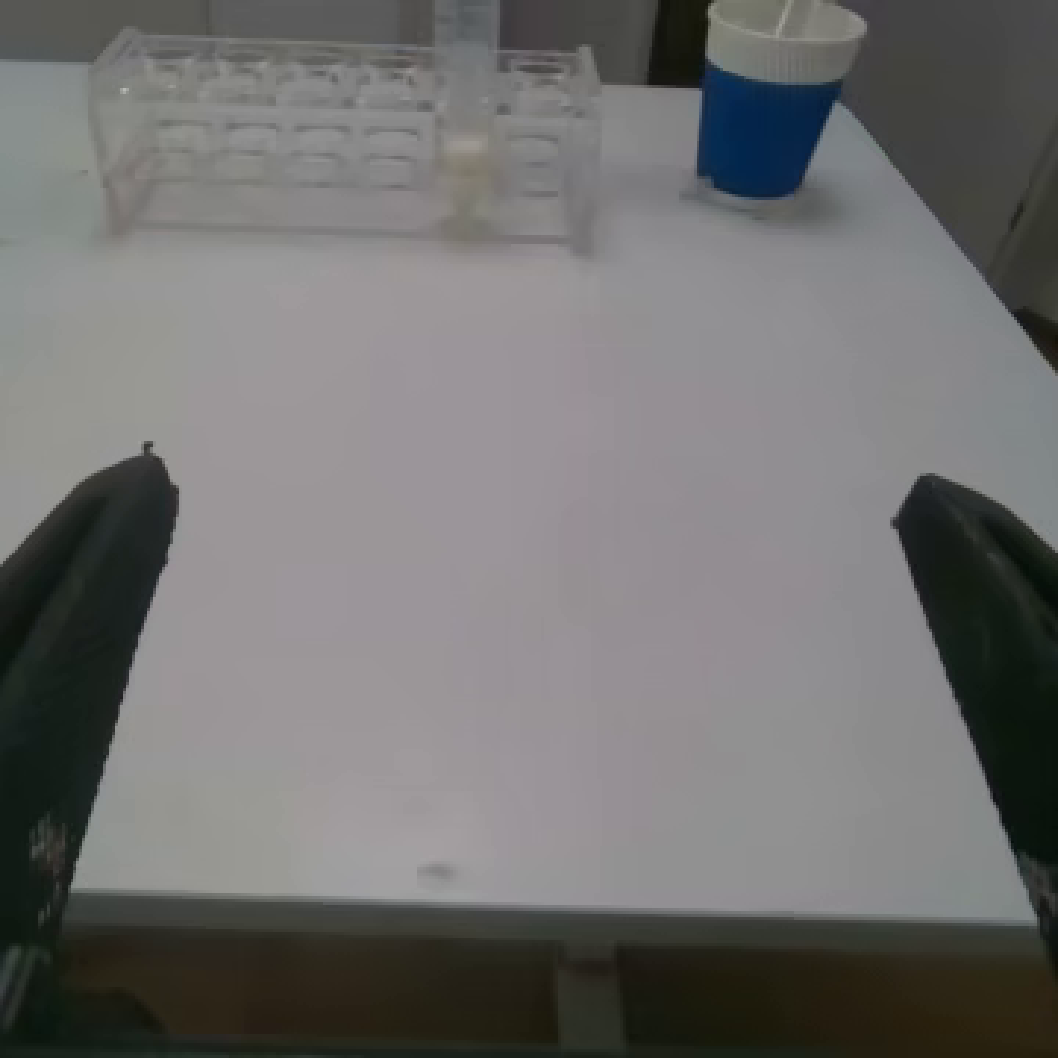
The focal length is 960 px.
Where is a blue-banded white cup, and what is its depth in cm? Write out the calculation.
Pixel: (774, 74)
Opposite edges: (702, 98), (831, 109)
Size in the image = √((831 - 702)² + (109 - 98)²) = 129 px
True size ≈ 6.4 cm
Depth = focal length × true size / size in the image = 960 × 6.4 / 129 = 47.6 cm
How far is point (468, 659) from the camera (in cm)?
28.8
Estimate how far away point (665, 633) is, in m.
0.30
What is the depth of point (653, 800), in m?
0.26
